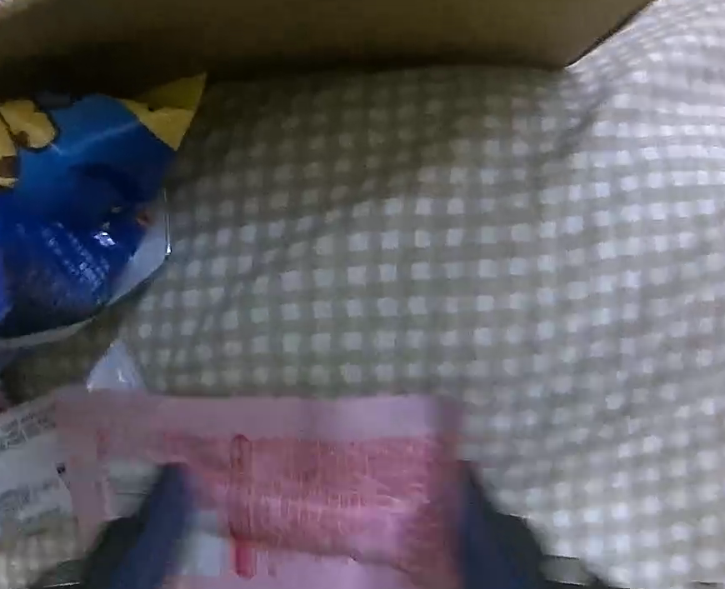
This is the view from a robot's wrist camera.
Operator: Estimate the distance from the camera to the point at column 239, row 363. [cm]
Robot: 10.1 cm
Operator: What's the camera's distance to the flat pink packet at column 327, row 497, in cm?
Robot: 9.2 cm
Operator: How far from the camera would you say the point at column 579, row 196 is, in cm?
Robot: 9.4 cm
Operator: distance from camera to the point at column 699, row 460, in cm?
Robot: 8.2 cm
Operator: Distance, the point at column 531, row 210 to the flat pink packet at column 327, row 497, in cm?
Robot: 6.8 cm
